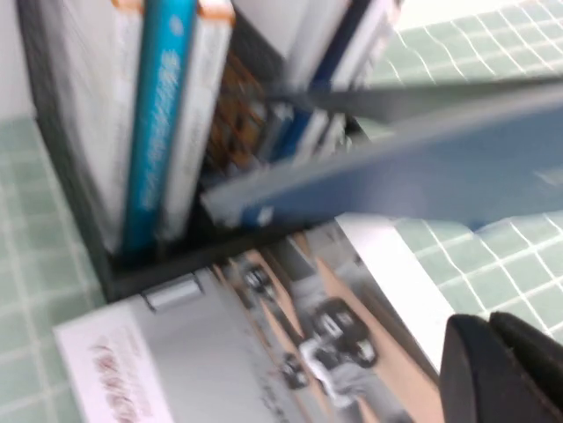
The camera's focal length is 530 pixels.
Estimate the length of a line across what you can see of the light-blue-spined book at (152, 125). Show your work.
Real span ≈ 2.3 cm
Endpoints: (135, 124), (174, 128)
Apparent span = √((174 − 135)² + (128 − 124)²) = 39 px
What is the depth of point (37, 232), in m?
0.53
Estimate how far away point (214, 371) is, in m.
0.44
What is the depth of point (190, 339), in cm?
44.8
